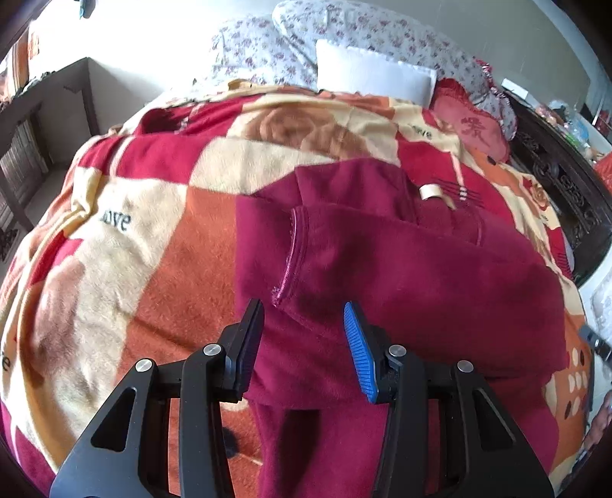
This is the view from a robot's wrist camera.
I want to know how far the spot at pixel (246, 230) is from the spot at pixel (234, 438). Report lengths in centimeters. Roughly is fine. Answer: 15 cm
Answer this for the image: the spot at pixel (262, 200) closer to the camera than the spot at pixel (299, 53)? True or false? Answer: true
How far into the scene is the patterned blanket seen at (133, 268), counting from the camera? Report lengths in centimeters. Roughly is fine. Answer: 16 cm
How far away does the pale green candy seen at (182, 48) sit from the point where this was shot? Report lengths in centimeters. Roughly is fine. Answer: not in the image
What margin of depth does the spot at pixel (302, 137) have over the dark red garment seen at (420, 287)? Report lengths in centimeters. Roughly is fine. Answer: 13 cm
